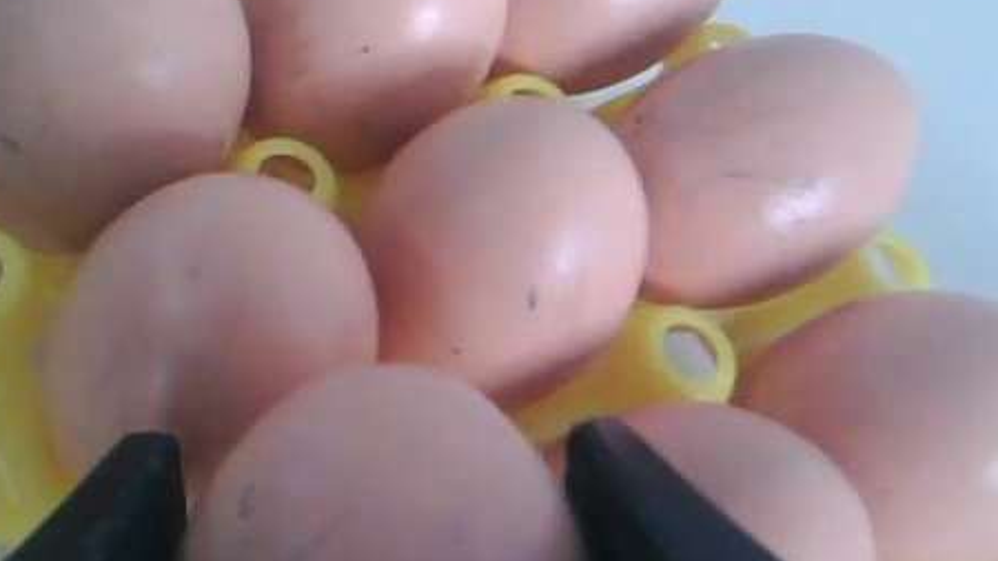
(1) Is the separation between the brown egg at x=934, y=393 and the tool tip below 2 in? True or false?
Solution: false
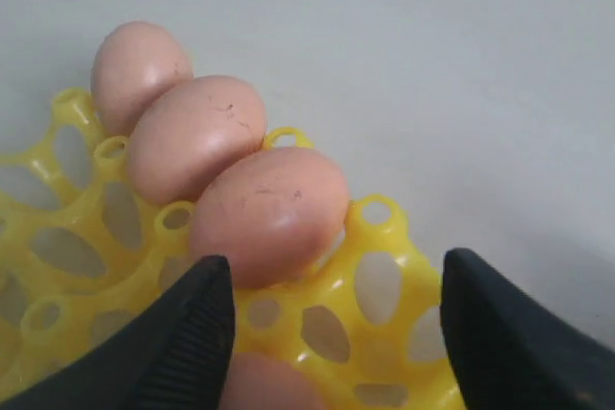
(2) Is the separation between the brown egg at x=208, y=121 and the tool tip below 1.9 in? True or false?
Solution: false
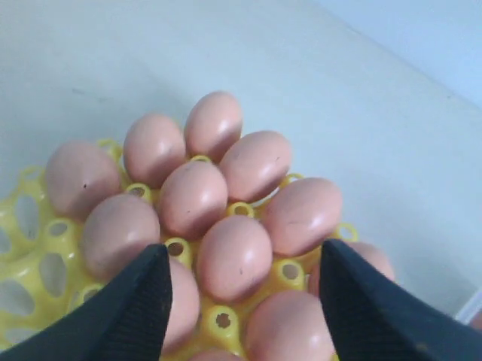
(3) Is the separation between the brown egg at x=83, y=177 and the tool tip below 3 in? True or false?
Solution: false
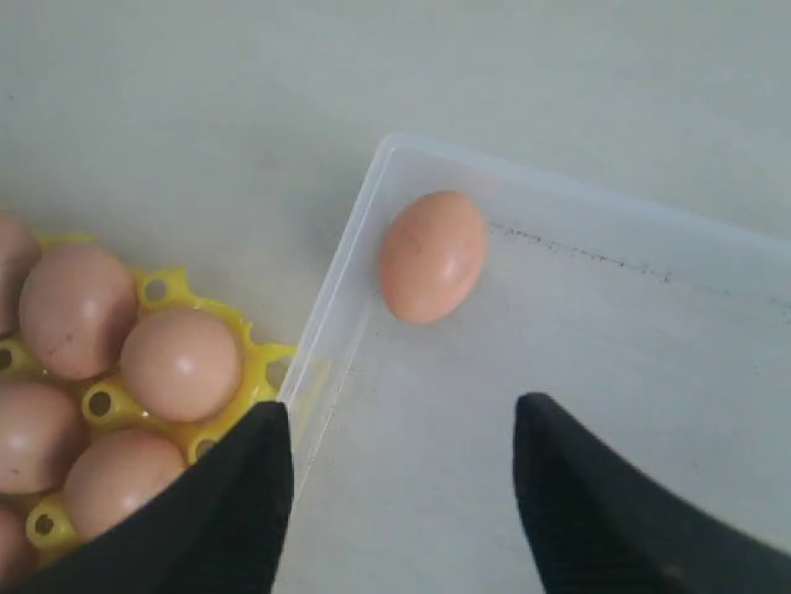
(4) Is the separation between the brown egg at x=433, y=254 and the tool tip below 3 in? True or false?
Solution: false
